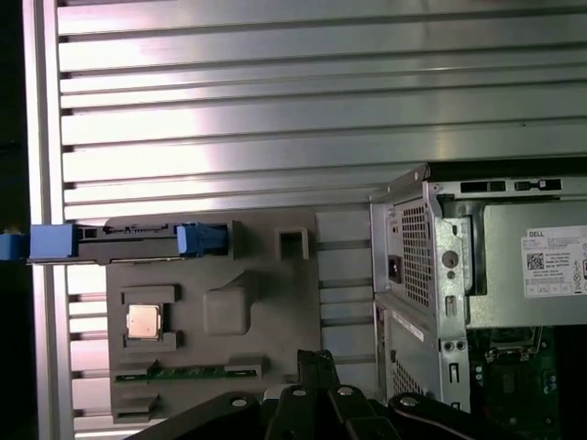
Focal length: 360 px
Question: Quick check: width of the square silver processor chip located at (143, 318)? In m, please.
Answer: 0.034 metres

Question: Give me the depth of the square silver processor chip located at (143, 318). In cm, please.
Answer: 35.6 centimetres

